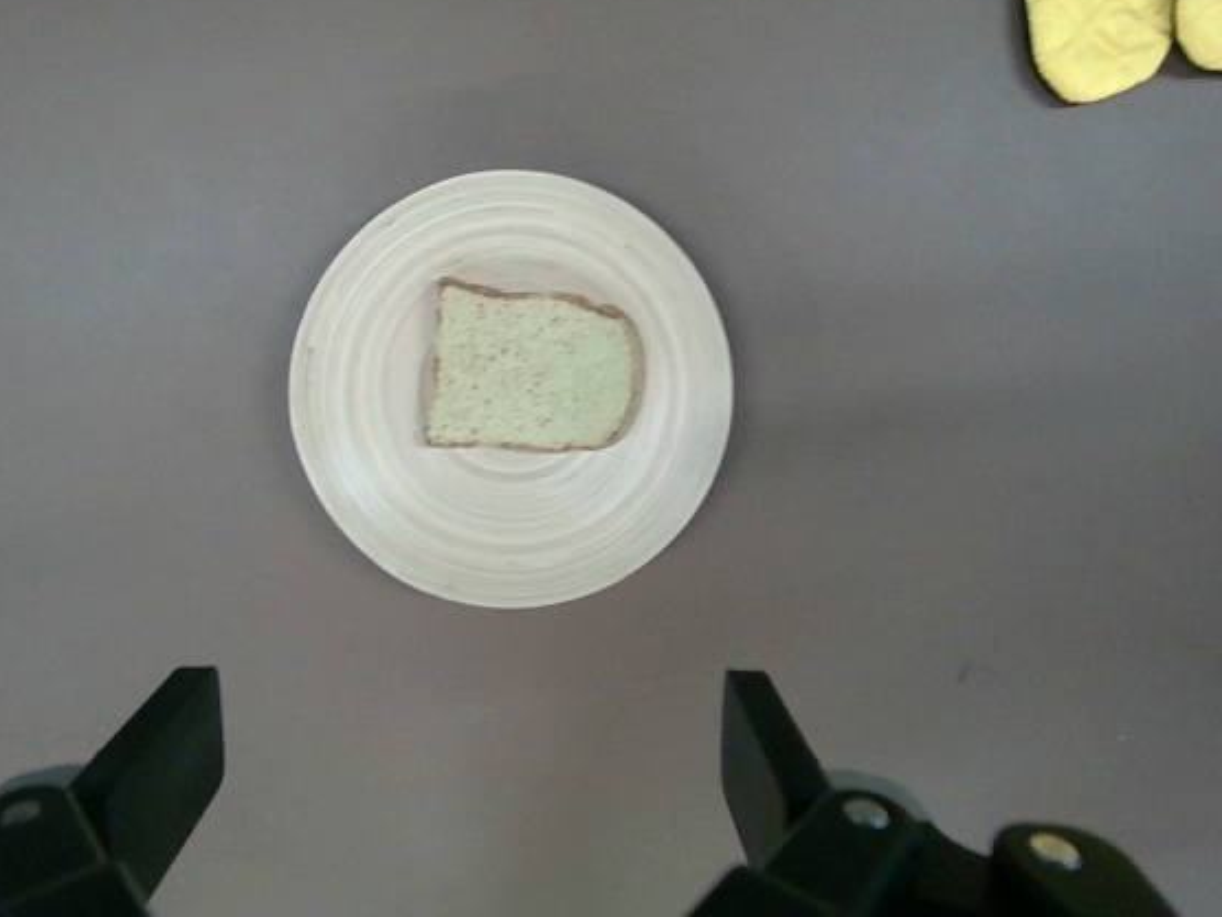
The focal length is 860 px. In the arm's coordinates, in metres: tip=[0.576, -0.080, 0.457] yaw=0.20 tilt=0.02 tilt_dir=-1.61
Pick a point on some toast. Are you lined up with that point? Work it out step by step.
Toast: at (532, 368)
Spot straight below the gripper: (515, 419)
Gap right in the image: about 0.013 m
Gap up in the image: about 0.035 m
Image right, in the arm's axes = (cos(yaw), sin(yaw)) = (cos(0.20), sin(0.20)) = (0.980, 0.199)
Image up, in the arm's axes = (-sin(yaw), cos(yaw)) = (-0.199, 0.980)
Move = gap right * image right + gap up * image up = 0.013 * (0.980, 0.199) + 0.035 * (-0.199, 0.980) = (0.006, 0.037) m
Target = tip + move = (0.576, -0.080) + (0.006, 0.037) = (0.582, -0.043) m
Distance to move = sqrt(0.006^2 + 0.037^2) = 0.037 m
Lined up (within 0.02 m)? 0.037 >= 0.02, so no
